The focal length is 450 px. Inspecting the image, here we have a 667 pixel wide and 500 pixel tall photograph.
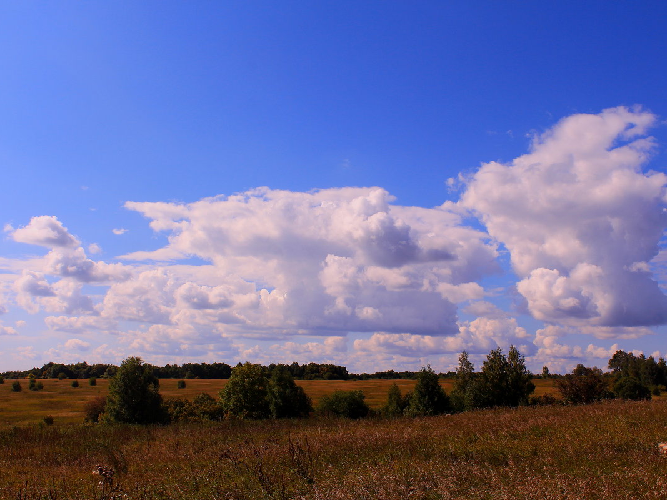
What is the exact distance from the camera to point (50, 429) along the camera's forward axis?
20.7m

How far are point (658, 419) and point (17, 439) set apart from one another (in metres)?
22.0

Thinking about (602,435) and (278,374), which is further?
(278,374)

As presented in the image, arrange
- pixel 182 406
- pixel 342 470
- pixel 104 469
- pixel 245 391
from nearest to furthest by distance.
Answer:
1. pixel 104 469
2. pixel 342 470
3. pixel 245 391
4. pixel 182 406

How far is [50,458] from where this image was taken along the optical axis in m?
14.1

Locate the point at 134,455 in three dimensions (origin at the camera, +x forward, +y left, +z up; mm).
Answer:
(13029, 5679, -5878)

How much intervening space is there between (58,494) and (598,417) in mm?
13637

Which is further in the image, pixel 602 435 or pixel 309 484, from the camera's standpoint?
pixel 602 435

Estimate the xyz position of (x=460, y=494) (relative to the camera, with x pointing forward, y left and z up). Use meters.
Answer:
(6.48, -1.83, -3.52)

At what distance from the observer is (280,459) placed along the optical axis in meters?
9.61

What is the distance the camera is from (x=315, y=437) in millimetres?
12346

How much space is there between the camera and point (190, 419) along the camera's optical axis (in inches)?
1157

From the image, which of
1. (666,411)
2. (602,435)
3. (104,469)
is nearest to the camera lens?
(104,469)

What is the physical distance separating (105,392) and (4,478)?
7805 centimetres

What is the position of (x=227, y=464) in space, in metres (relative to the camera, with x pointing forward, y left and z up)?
(9.72, 2.27, -4.60)

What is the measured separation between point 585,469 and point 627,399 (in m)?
14.5

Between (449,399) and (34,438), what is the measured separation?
34607mm

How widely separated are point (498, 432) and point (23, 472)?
1262 centimetres

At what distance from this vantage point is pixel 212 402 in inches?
2136

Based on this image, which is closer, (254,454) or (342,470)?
(342,470)

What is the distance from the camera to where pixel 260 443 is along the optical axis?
12757mm

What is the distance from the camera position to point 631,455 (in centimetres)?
825

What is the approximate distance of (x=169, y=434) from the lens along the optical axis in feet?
54.2
